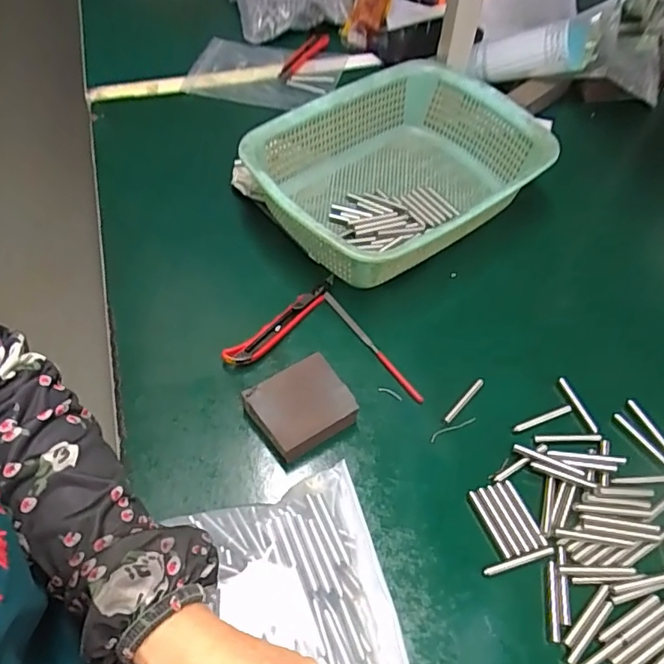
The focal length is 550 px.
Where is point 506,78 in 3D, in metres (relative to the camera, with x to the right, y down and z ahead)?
(0.231, -0.332, 0.815)

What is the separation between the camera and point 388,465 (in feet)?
1.521

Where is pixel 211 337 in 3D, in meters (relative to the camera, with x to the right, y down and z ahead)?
(-0.117, 0.009, 0.530)

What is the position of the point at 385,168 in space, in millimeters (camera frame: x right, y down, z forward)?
(63, -194, 719)

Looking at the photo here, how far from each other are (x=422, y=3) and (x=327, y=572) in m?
1.005

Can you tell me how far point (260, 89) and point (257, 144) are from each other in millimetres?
263

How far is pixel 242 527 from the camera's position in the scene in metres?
0.375

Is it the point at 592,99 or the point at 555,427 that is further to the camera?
the point at 592,99

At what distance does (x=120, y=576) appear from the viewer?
8.90 inches

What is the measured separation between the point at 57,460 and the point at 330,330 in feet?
1.095

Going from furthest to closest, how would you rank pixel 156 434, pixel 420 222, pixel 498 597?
pixel 420 222 → pixel 156 434 → pixel 498 597

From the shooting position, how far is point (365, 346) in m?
0.541

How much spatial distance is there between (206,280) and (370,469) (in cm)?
27.7

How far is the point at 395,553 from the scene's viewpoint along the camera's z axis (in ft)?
1.361

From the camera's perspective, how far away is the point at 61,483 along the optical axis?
0.253 m

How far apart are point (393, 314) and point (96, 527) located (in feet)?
1.264

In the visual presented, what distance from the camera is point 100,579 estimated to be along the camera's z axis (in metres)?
0.225

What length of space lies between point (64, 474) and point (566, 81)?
0.797 meters

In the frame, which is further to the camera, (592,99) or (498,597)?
(592,99)

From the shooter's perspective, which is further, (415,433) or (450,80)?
(450,80)

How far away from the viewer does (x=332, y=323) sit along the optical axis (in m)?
0.562

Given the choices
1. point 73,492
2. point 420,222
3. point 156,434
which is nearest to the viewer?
point 73,492

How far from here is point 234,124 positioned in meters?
0.767
